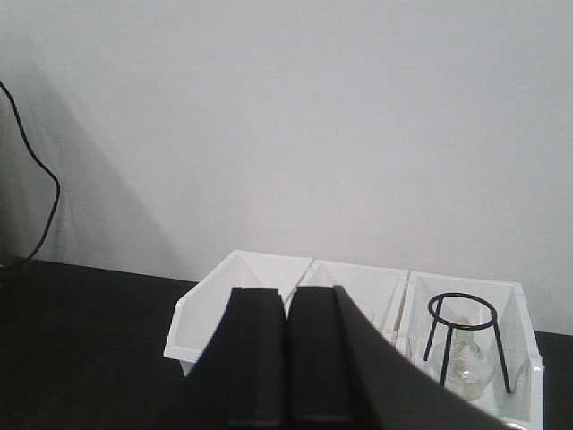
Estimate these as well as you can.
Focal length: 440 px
sensor-to-surface at column 12, row 125 distance: 39 inches
est. distance the surface at column 12, row 125 to the surface at column 29, row 275: 13 inches
d(the surface at column 11, row 224, the surface at column 69, row 408): 25 inches
3D distance between the surface at column 326, row 399 and the surface at column 514, row 17: 26 inches
the surface at column 507, row 132 distance from lens: 25 inches
the surface at column 69, row 408 vs the surface at column 11, row 224 nearer: the surface at column 69, row 408
the surface at column 514, row 17 range from camera: 23 inches
